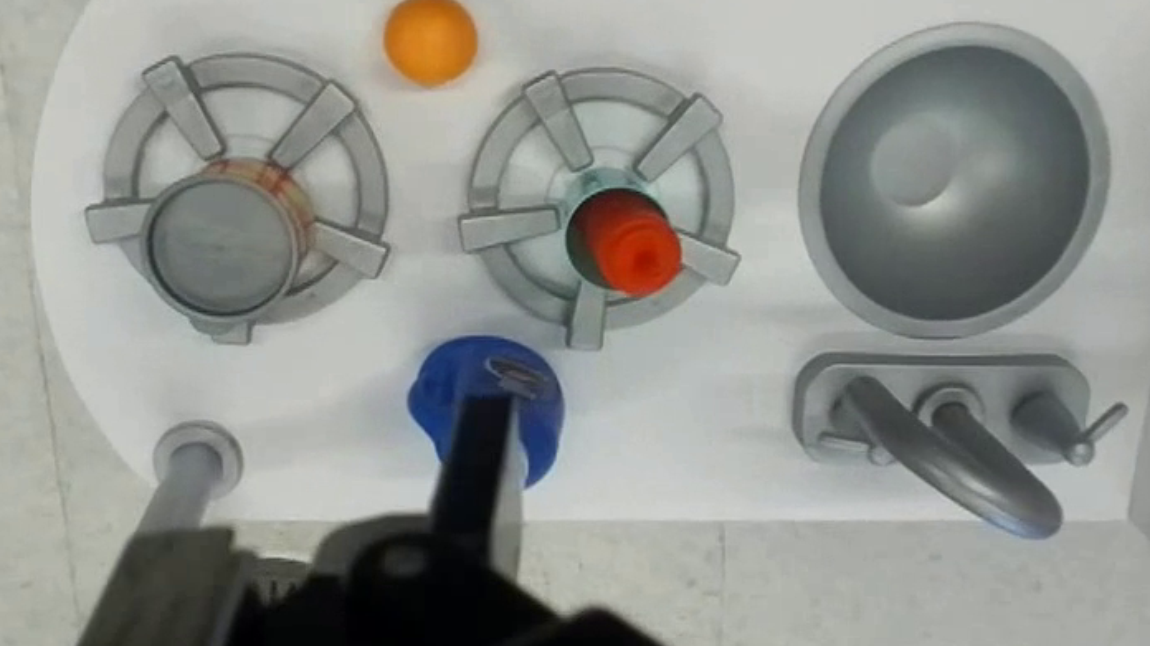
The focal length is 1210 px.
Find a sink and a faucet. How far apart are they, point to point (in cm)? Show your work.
Sink: at (959, 182), depth ≈ 64.2 cm
Faucet: at (974, 473), depth ≈ 54.4 cm
Gap in the image plane ≈ 14.2 cm
Depth gap = 64.2 - 54.4 = 9.8 cm
Straight-line distance = √(gap in the image plane² + depth gap²) = √(14.2² + 9.8²) = 17.3 cm
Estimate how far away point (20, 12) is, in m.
0.98
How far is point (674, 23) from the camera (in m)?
0.60
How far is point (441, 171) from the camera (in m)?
0.61
